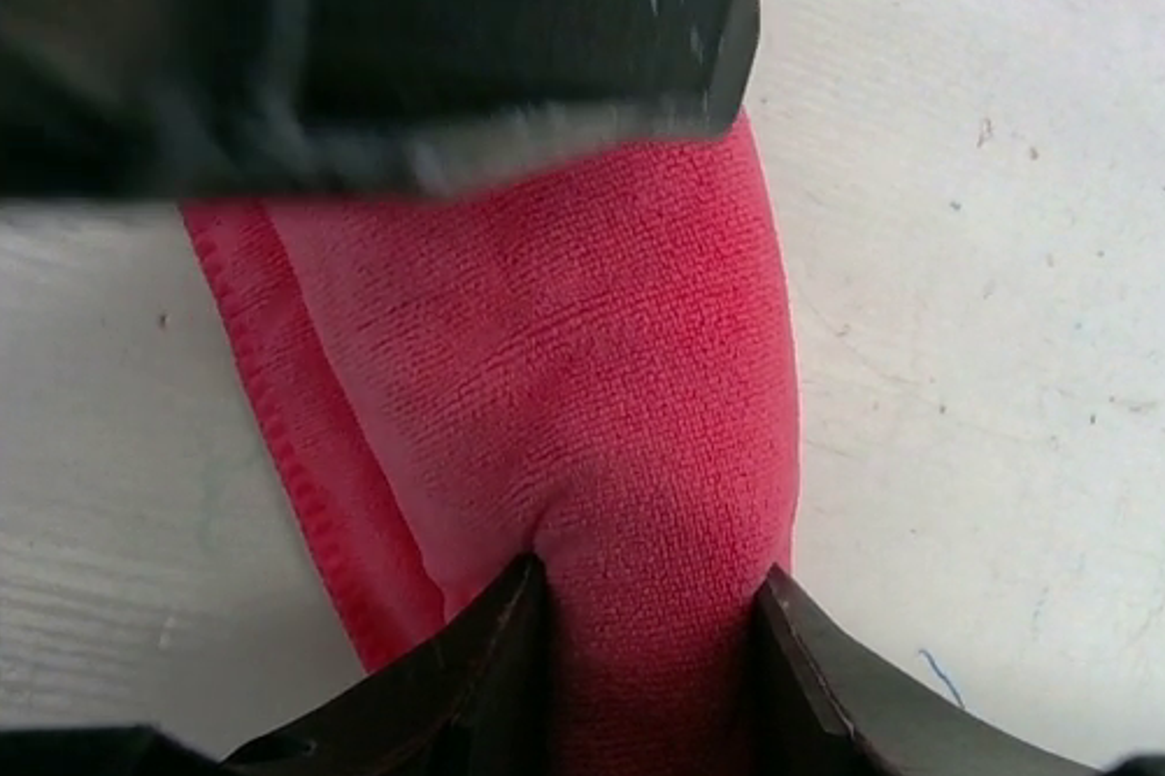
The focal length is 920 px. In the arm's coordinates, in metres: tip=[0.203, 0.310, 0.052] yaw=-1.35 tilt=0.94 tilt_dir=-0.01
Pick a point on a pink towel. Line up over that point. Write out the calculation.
Pink towel: pixel (542, 365)
Going straight down, the gripper lands at: (649, 582)
Gap right in the image ≈ -0.020 m
Gap up in the image ≈ 0.032 m
Image right, in the arm's axes = (cos(yaw), sin(yaw)) = (cos(-1.35), sin(-1.35)) = (0.219, -0.976)
Image up, in the arm's axes = (-sin(yaw), cos(yaw)) = (0.976, 0.219)
Move = gap right × image right + gap up × image up = -0.020 × (0.219, -0.976) + 0.032 × (0.976, 0.219) = (0.027, 0.027) m
Goal = tip + move = (0.203, 0.310) + (0.027, 0.027) = (0.230, 0.337) m
Length of the move = √(0.027² + 0.027²) = 0.038 m
Lined up before moving (within 0.02 m)? 0.038 ≥ 0.02, so no
